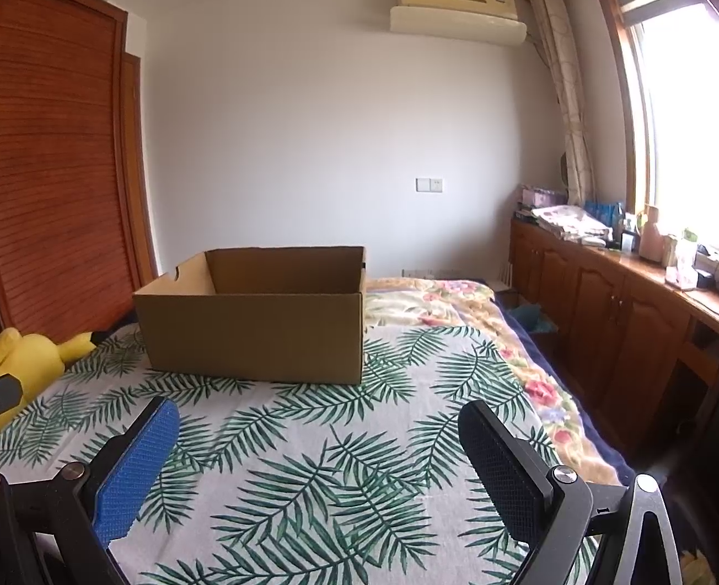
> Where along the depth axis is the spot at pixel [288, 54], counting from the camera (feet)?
5.7
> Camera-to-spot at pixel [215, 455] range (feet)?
0.9
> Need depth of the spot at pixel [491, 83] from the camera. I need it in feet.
6.0
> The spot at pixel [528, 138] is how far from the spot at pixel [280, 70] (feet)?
5.5
